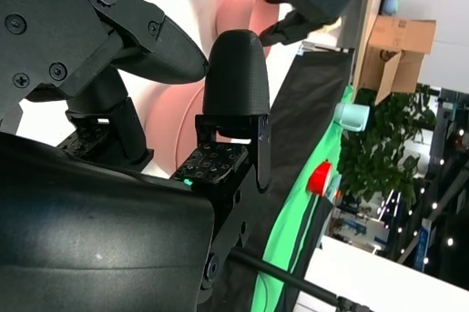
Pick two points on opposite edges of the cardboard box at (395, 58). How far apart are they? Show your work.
Real size ~ 45.9 cm
Opposite edges: (384, 99), (406, 20)
Size in pixels = sqrt((406 - 384)**2 + (99 - 20)**2) = 82 px
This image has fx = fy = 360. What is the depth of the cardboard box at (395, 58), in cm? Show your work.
Depth = focal length * real size / size in pixels = 360 * 45.9 / 82 = 201.5 cm
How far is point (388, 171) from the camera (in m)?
3.715
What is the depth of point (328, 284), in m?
1.842
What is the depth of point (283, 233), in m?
0.903
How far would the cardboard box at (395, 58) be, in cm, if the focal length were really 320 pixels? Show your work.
Depth = focal length * real size / size in pixels = 320 * 45.9 / 82 = 179.1 cm
